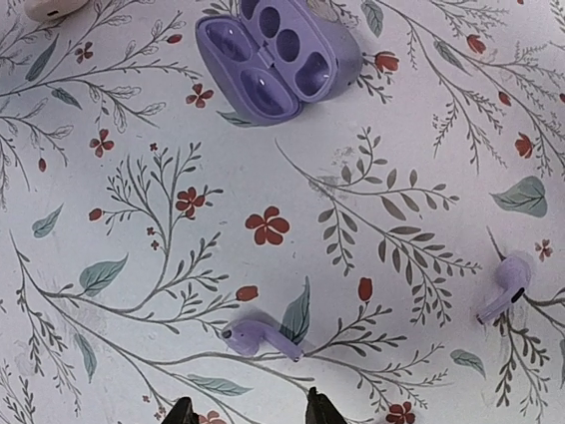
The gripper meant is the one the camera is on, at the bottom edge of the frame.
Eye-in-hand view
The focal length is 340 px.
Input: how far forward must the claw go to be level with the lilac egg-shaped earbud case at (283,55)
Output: About 7.7 cm.
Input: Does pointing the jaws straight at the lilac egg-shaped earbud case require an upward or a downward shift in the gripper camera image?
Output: That's a move up.
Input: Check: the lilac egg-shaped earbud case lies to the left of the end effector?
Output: no
